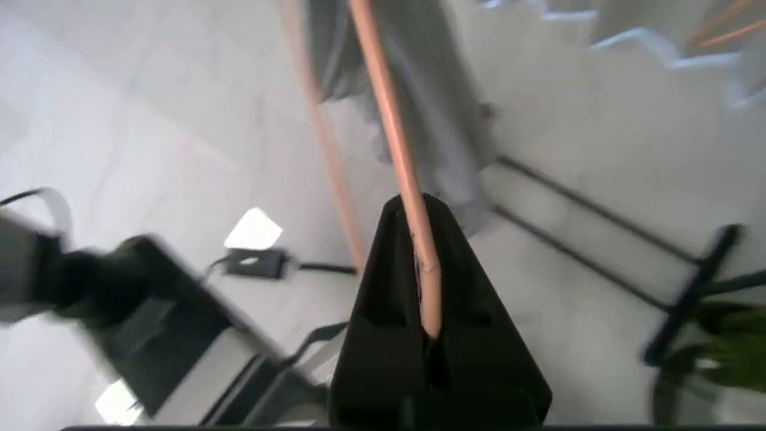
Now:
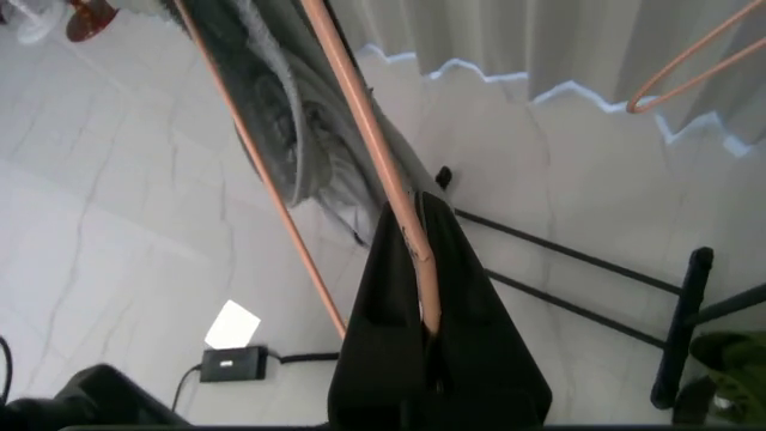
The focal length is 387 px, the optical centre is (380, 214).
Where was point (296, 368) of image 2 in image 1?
[312, 275]
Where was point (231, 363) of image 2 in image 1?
[254, 260]
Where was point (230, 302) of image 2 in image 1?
[254, 209]
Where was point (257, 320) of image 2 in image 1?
[280, 229]
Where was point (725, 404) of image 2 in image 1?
[715, 365]
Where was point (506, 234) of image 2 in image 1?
[536, 180]
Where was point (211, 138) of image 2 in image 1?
[253, 41]
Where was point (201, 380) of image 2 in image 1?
[227, 270]
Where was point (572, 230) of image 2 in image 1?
[604, 187]
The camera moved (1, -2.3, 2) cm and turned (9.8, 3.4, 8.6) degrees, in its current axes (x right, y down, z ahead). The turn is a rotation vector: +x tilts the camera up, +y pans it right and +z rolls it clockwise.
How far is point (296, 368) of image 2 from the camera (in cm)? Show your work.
Same point in image 1: (312, 275)
Lens distortion: small
Corrected for the turn = (312, 275) rotated by (-9.8, -3.4, -8.6) degrees = (300, 358)
Disparity in y = 358 − 368 = -10 px
Pixels from centre = 358 − 214 = 144 px
Depth = (focal length × move down − pixels from centre × move ahead) ÷ disparity = (387 × (-2.3) − 144 × 2) ÷ (-10) = (-890.1 − 288) ÷ (-10) = -1178.1 ÷ (-10) = 117.8 cm
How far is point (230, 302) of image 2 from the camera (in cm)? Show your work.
Same point in image 1: (254, 209)
Lens distortion: small
Corrected for the turn = (254, 209) rotated by (-9.8, -3.4, -8.6) degrees = (231, 298)
Disparity in y = 298 − 302 = -4 px, too small to triangulate
Depth by eye ≈ 131.4 cm
